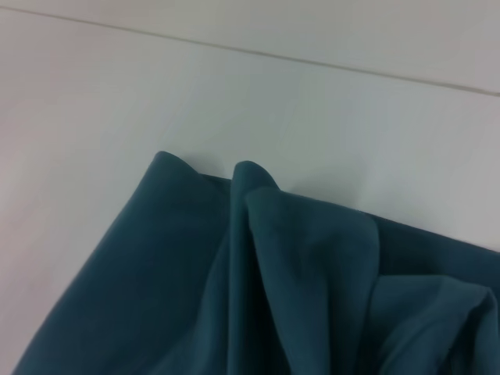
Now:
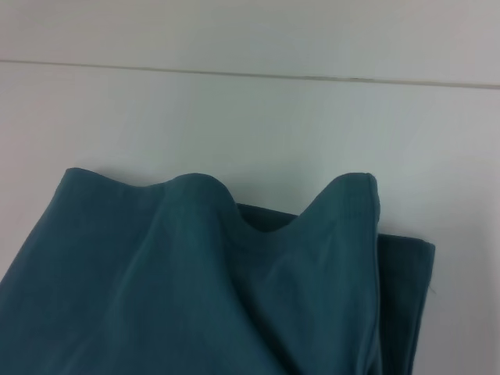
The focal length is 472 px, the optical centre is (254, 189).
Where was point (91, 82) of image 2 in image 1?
[201, 57]
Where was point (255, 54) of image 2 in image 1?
[389, 49]
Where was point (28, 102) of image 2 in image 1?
[132, 70]
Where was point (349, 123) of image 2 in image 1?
out of view
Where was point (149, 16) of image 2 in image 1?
out of view
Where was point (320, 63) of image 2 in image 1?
[467, 69]
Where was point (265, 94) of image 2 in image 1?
[401, 94]
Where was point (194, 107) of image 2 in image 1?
[317, 99]
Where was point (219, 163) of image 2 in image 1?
[345, 164]
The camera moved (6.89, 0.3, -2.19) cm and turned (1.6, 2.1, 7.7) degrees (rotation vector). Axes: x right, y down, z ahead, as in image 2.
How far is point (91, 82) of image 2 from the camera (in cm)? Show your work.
Same point in image 1: (201, 57)
Lens distortion: small
Corrected for the turn = (201, 57) rotated by (-1.6, -2.1, -7.7) degrees = (168, 80)
Shift in x = 168 − 91 = 77 px
Pixels from centre = 168 − 254 = -86 px
Depth = (focal length × move right − pixels from centre × move ahead) / shift = (472 × 6.89 − (-86) × (-2.19)) / 77 = (3252.08 − 188.34) / 77 = 3063.74 / 77 = 39.8 cm
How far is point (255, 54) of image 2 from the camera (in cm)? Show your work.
Same point in image 1: (389, 49)
Lens distortion: small
Corrected for the turn = (389, 49) rotated by (-1.6, -2.1, -7.7) degrees = (351, 49)
Shift in x = 351 − 255 = 96 px
Pixels from centre = 351 − 254 = 97 px
Depth = (focal length × move right − pixels from centre × move ahead) / shift = (472 × 6.89 − 97 × (-2.19)) / 96 = (3252.08 − (-212.43)) / 96 = 3464.51 / 96 = 36.1 cm
